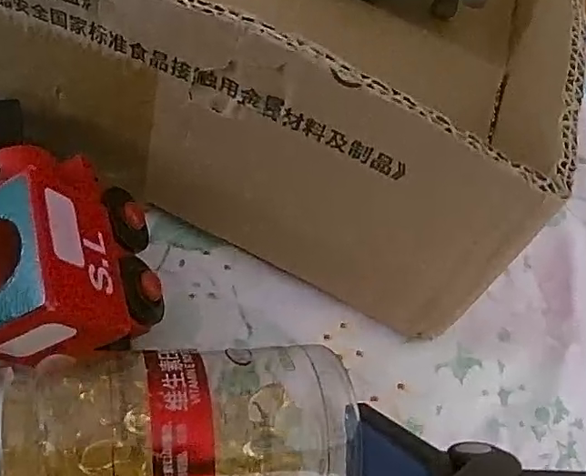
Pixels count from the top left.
Now determine: the cardboard box @ column 251, row 107 or the capsule bottle @ column 133, row 458, which is farther from the camera?
The cardboard box
Relative to the camera, is the red toy car @ column 60, row 276 nearer than the point at column 185, row 104?
Yes
Find the real distance, not the image one, between the red toy car @ column 60, row 276 and the capsule bottle @ column 133, row 458. Give it in cm. Round it.
4 cm
Checking: how far is the point at column 89, row 419 from my camera right now? Give it in cm. Round it.
11 cm
